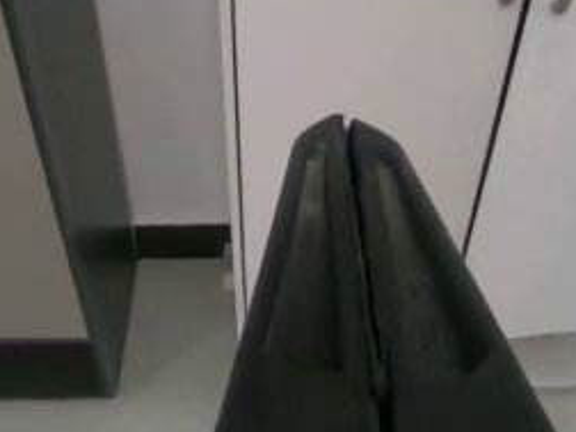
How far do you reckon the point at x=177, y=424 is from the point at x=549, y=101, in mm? About 630 millimeters
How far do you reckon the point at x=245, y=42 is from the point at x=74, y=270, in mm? About 359 millimeters
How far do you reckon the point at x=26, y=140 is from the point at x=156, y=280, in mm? About 469 millimeters
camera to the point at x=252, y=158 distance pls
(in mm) About 729 millimeters
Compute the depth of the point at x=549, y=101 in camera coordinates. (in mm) About 689 millimeters
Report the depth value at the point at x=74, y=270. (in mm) About 842 millimeters
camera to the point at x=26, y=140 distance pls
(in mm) About 711 millimeters
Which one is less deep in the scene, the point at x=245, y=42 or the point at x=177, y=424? The point at x=245, y=42
